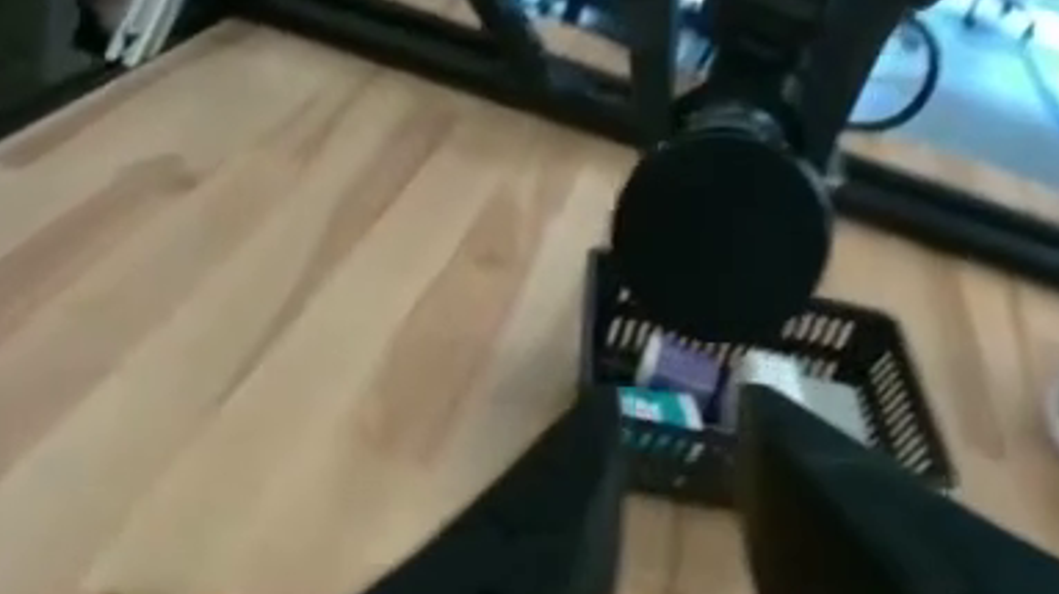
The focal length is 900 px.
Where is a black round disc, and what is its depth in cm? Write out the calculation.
Position in the image: (720, 214)
Edges: (621, 202), (823, 270)
Apparent size = sqrt((823 - 621)^2 + (270 - 202)^2) = 213 px
True size: about 4.5 cm
Distance from the camera = focal length * true size / apparent size = 900 * 4.5 / 213 = 19.0 cm
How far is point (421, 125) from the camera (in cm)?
58.0
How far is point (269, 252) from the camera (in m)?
0.439
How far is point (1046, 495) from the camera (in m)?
0.445
